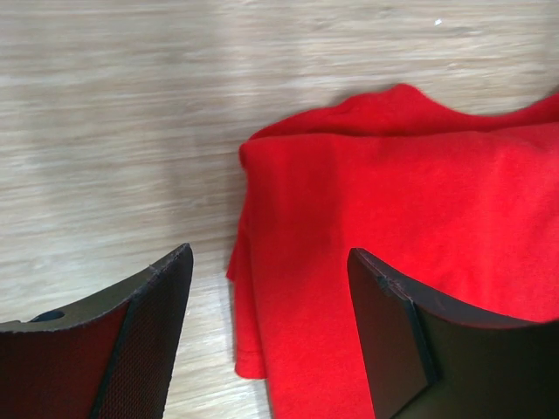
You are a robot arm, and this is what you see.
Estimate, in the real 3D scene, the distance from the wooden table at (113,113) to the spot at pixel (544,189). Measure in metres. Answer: 0.225
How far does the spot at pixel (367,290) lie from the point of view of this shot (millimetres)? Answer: 118
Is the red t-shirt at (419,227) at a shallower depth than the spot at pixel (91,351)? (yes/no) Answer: no
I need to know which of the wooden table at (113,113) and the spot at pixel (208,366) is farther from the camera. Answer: spot at pixel (208,366)
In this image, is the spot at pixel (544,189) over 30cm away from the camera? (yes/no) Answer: no
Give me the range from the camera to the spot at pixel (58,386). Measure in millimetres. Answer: 58
